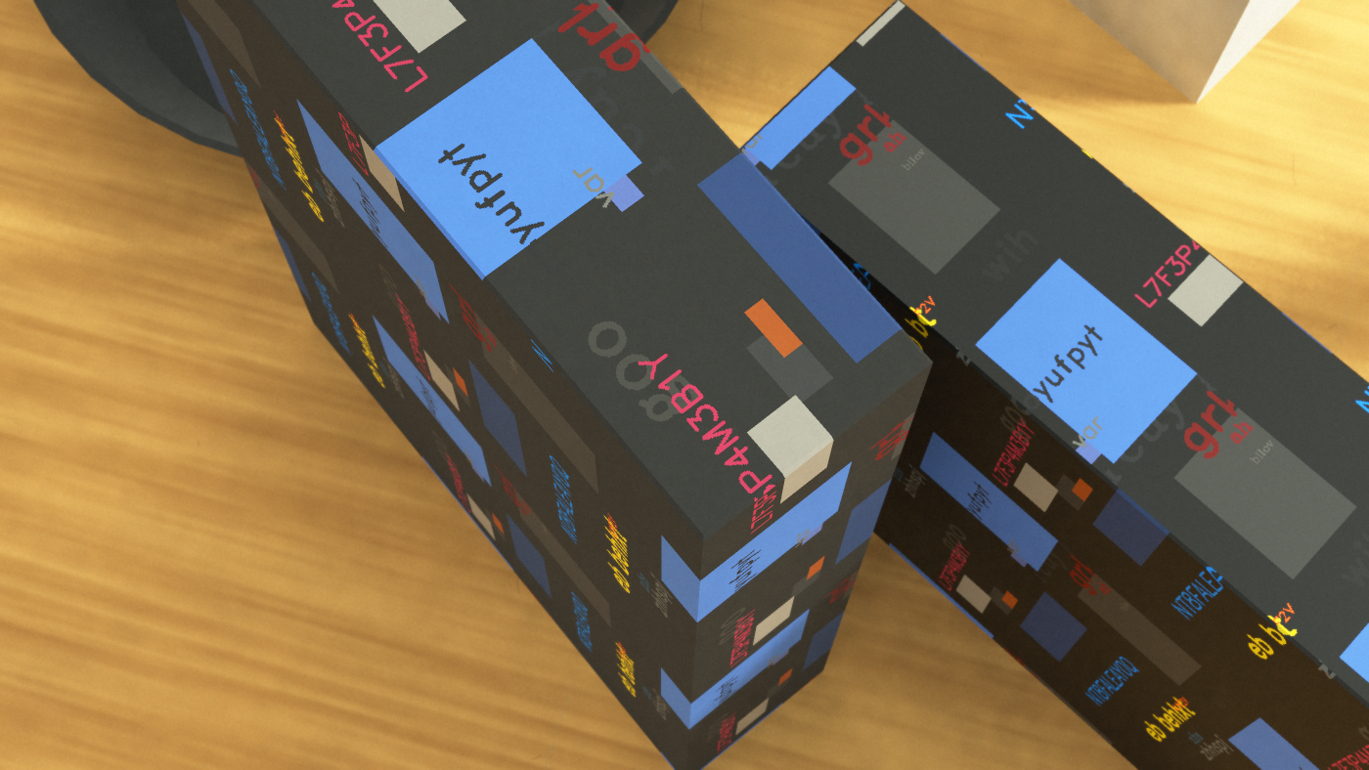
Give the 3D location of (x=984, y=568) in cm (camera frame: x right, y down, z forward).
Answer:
(8.7, 5.3, 60.1)

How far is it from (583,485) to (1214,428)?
0.156 meters

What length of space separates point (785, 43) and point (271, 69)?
0.311 meters

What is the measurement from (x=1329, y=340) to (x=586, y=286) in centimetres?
37.4

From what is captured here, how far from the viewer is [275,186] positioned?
546mm

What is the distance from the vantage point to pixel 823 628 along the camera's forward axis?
22.38 inches

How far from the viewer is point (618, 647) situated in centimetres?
55.9

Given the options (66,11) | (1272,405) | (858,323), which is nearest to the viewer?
(858,323)

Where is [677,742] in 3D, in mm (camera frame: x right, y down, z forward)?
(-2, 101, 583)

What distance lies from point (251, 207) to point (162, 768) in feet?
0.617

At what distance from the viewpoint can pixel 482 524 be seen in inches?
25.25

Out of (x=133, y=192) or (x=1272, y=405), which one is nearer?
(x=1272, y=405)

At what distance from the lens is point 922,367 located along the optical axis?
38.4 centimetres

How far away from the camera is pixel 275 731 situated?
63.5 cm

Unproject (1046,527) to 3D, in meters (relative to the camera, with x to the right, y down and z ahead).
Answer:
(0.094, 0.037, 0.538)

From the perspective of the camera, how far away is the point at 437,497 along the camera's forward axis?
0.661m

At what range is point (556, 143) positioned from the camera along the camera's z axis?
398 mm

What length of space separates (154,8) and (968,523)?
1.113 ft

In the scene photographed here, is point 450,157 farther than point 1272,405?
No

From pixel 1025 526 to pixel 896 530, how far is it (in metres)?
0.092

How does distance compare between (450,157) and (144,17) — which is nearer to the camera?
(450,157)

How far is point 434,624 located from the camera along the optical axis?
0.647 metres

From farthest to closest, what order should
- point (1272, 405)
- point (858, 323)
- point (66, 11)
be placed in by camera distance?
point (66, 11)
point (1272, 405)
point (858, 323)
